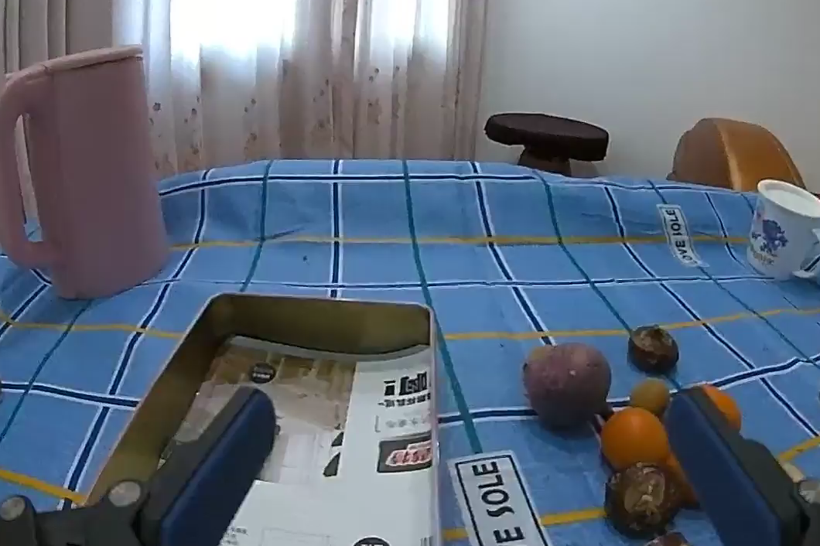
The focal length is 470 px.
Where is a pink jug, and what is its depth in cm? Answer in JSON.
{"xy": [85, 106], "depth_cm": 27.7}
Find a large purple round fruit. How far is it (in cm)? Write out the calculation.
Location: (566, 378)
Endpoints: (525, 390), (610, 381)
Size in the image = √((610 − 525)² + (390 − 381)²) = 85 px
Physical size ≈ 4.9 cm
Depth = focal length × physical size / size in the image = 470 × 4.9 / 85 = 27.1 cm
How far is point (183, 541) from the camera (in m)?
0.059
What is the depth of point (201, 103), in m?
1.095
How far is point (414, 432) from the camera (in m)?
0.253
